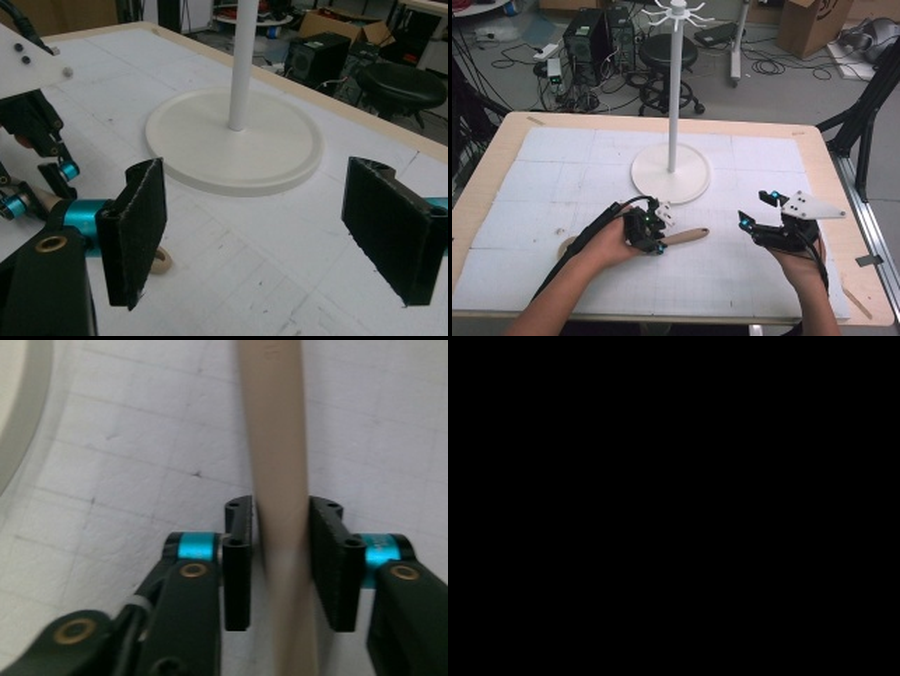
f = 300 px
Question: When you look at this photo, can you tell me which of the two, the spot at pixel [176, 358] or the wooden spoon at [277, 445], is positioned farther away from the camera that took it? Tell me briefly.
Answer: The spot at pixel [176, 358] is deeper.

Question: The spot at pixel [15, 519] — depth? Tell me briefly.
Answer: The depth is 11.9 cm.

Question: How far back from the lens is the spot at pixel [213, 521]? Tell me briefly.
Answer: Close to 11.1 cm.

